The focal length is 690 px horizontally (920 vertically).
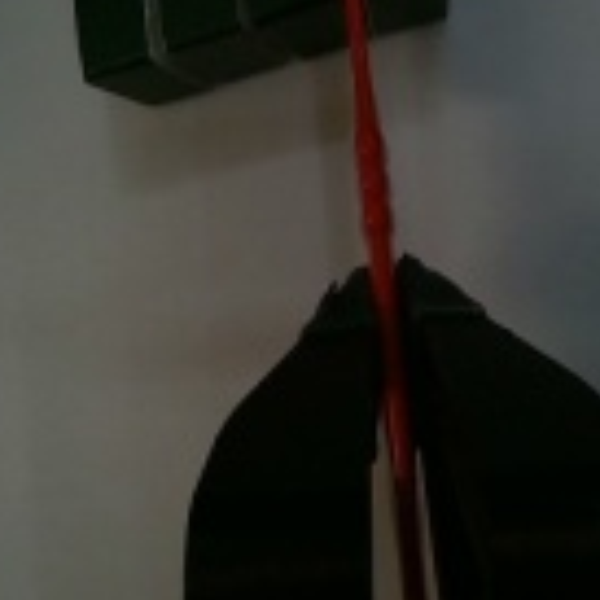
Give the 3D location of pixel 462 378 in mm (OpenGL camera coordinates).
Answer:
(22, -8, -93)

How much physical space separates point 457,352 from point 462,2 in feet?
0.367

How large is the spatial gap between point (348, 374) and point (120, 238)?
0.141 meters

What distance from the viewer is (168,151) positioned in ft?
0.707

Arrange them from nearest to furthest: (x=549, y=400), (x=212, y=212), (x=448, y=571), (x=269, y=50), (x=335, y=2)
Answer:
(x=549, y=400), (x=448, y=571), (x=335, y=2), (x=269, y=50), (x=212, y=212)

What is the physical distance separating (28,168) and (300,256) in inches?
3.81

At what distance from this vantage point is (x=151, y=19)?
0.176 m

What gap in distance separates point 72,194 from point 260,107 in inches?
2.66

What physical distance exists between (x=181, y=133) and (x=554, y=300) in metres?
0.117

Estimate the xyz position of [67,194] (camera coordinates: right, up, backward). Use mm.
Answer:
(-75, 26, -227)

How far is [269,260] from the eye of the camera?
20.6 cm

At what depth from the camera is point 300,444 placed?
0.084 m

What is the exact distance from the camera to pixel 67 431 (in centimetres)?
23.1

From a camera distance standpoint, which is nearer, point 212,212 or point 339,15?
point 339,15

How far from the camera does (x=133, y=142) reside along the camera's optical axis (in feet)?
0.719

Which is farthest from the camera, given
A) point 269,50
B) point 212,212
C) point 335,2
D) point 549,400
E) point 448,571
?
point 212,212

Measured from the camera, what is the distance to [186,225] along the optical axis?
0.703ft

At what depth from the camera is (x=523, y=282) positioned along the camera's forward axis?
18.3 centimetres

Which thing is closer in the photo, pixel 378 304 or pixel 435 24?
pixel 378 304

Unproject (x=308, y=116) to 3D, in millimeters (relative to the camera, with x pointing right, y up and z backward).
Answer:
(3, 41, -200)

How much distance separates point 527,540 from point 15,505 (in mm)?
206

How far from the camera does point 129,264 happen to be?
0.726 ft
